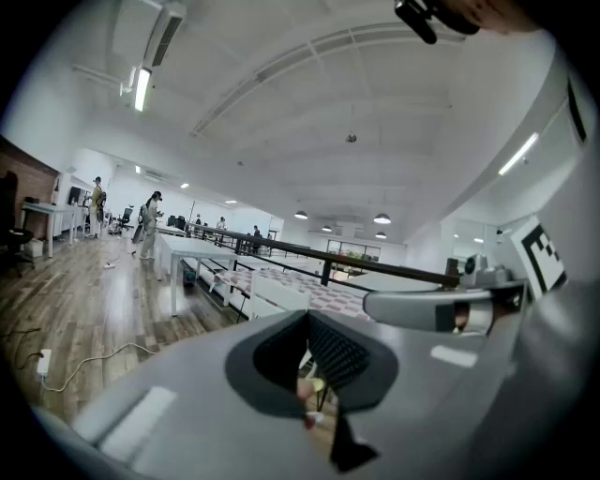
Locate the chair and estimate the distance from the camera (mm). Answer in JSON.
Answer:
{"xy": [278, 298], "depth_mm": 641}

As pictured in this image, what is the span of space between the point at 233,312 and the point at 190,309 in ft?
1.761

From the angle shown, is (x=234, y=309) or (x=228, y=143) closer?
(x=234, y=309)

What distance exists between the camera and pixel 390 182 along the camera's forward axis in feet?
12.105

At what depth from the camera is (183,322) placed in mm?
1071

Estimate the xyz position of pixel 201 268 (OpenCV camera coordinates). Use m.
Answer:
(-2.108, 0.607, 2.500)

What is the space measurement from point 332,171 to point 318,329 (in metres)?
4.483

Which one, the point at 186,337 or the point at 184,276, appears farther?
the point at 184,276

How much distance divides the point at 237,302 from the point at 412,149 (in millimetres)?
4403

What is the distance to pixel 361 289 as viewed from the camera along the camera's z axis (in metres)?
1.099

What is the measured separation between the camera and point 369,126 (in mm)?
2180

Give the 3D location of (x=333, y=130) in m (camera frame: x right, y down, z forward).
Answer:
(0.626, -2.297, 2.521)

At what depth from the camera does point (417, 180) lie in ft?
10.573

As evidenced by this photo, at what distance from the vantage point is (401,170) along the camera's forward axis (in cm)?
308.3

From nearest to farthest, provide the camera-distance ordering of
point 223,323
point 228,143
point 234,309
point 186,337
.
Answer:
point 186,337
point 223,323
point 234,309
point 228,143

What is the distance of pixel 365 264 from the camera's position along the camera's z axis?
3.473 ft

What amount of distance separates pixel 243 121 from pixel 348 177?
324.8 cm

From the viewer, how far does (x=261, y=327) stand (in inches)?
2.88
